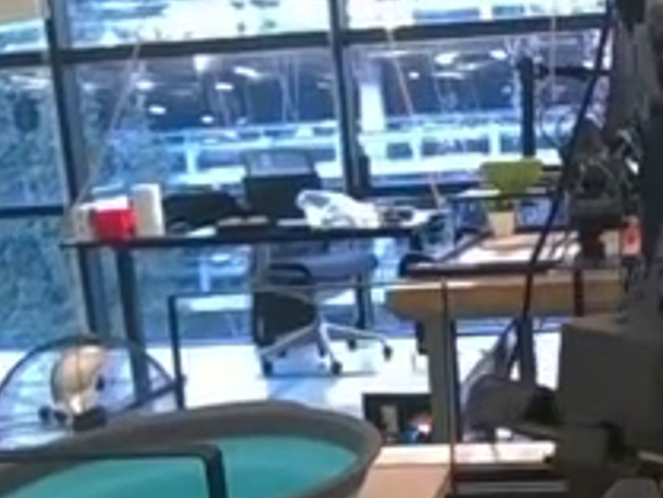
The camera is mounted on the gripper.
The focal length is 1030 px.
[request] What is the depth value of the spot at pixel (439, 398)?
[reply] 225 centimetres from the camera.
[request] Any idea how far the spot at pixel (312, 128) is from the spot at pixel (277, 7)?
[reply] The distance is about 53 centimetres.
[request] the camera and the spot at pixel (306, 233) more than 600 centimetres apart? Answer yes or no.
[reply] no
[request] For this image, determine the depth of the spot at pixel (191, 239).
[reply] 473 centimetres.
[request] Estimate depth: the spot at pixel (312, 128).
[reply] Roughly 470 centimetres.
